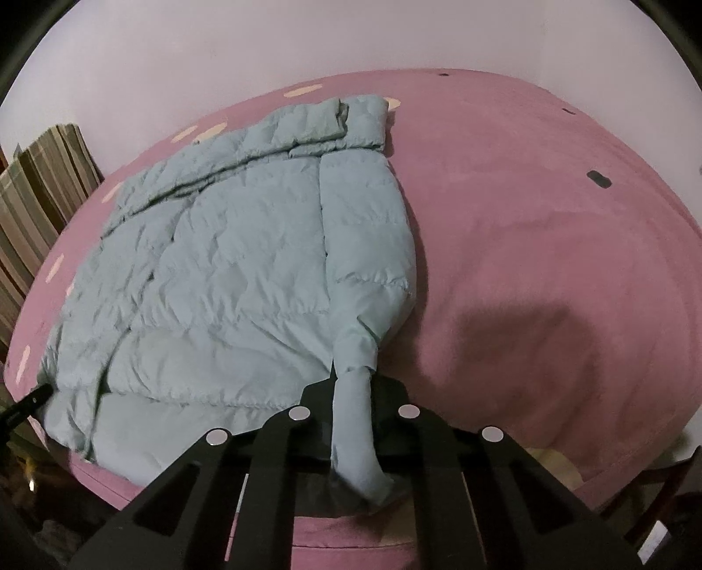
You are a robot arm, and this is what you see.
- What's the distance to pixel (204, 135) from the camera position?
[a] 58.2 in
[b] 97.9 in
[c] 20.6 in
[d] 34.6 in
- [c]
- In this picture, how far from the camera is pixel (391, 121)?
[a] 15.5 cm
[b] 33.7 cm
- [b]
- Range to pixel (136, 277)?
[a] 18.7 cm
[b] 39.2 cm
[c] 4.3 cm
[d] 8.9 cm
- [a]
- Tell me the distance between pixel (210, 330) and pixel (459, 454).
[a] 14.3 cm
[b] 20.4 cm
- [a]
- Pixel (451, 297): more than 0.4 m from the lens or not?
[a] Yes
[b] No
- [b]
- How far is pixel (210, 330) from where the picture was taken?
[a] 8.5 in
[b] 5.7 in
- [b]
